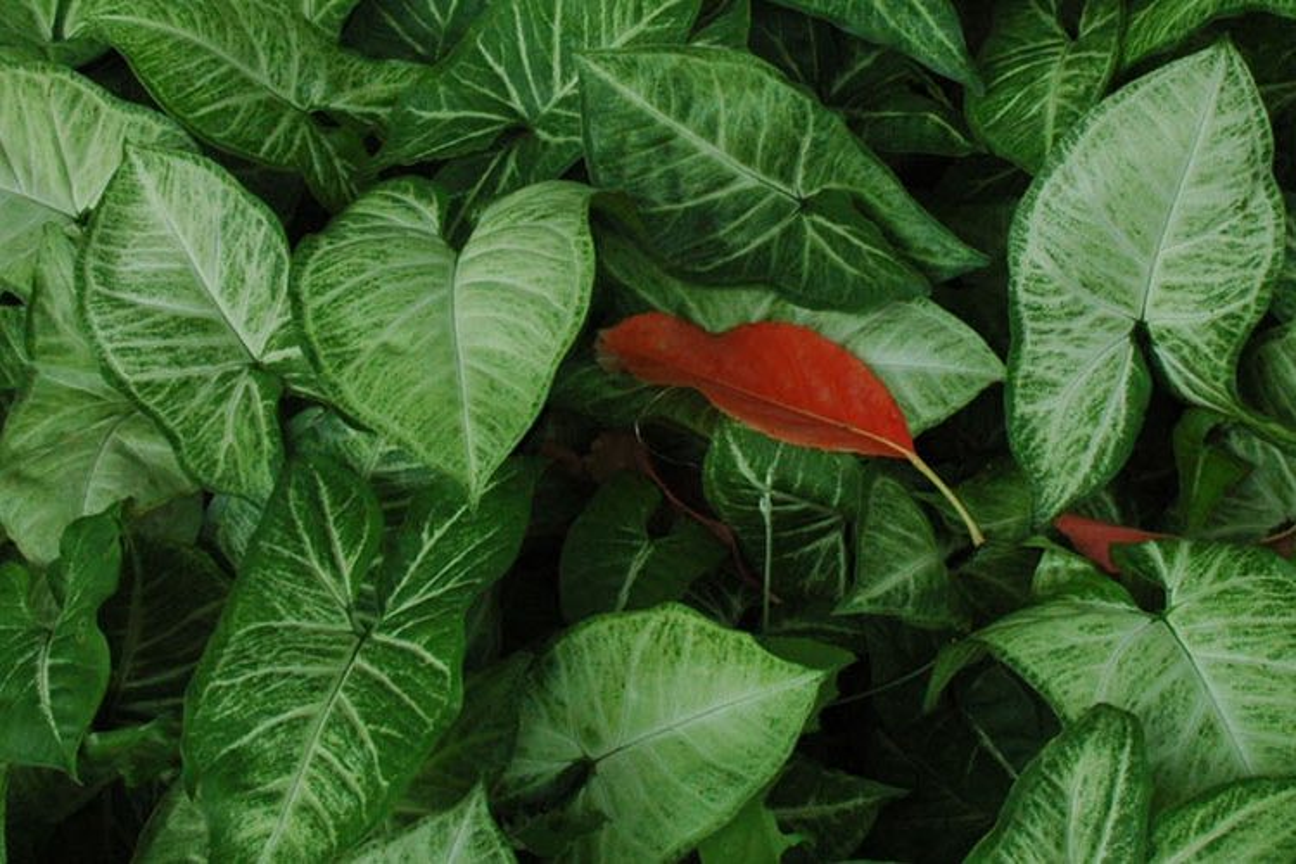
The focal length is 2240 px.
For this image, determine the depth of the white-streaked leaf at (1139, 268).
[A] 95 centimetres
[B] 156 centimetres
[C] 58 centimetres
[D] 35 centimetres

[C] 58 centimetres

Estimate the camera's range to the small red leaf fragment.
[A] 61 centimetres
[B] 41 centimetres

[A] 61 centimetres

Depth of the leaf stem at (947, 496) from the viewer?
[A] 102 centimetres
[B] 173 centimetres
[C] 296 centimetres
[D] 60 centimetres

[D] 60 centimetres

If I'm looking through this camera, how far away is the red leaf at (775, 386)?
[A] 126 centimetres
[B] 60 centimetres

[B] 60 centimetres

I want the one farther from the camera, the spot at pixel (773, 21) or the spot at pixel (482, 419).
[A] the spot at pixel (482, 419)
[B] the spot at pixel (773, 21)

[B] the spot at pixel (773, 21)

